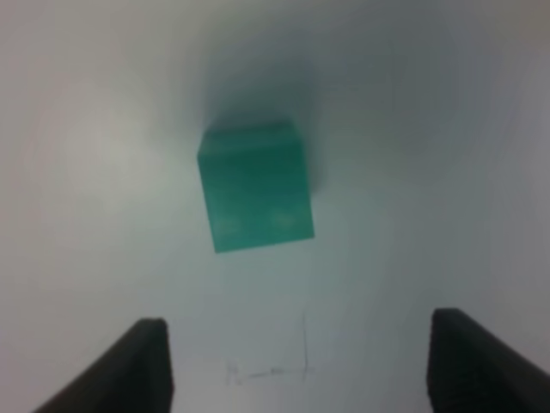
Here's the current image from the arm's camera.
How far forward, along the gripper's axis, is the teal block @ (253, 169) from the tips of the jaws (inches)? 3.5 inches
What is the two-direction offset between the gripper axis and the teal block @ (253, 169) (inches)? Left 0.3 inches, up 0.4 inches
